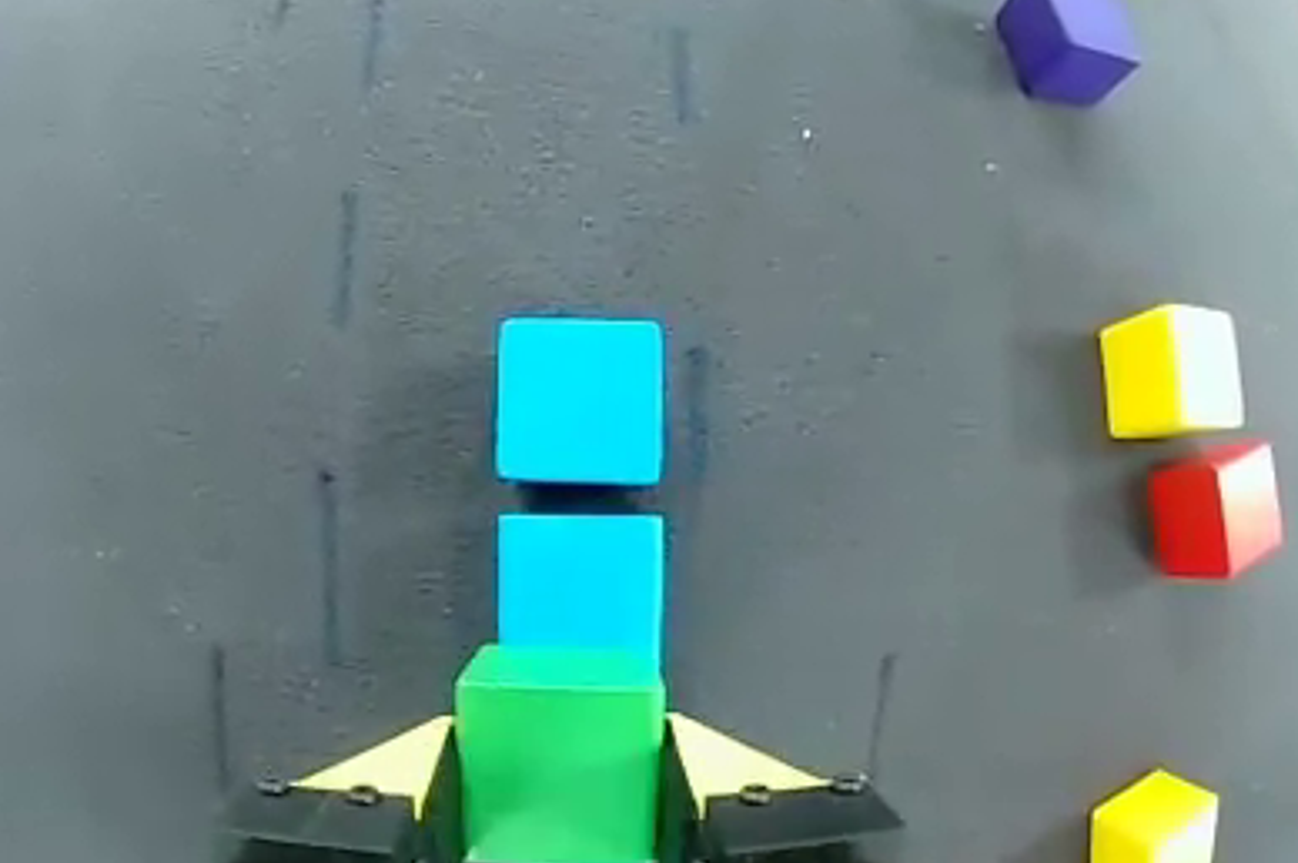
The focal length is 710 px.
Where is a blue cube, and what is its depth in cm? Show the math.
Position in the image: (580, 386)
Edge pixels: (496, 403), (660, 403)
Span in pixels = 660 - 496 = 164 px
Real span ≈ 3.0 cm
Distance from the camera = focal length × real span / span in pixels = 710 × 3.0 / 164 = 13.0 cm
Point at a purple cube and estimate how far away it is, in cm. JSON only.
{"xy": [1065, 25], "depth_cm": 12.6}
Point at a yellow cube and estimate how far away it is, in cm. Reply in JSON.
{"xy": [1152, 376], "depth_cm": 12.8}
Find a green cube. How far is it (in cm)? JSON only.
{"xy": [560, 727], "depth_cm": 9.8}
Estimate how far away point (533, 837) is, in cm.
9.7
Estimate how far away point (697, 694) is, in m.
0.151
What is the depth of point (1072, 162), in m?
0.153
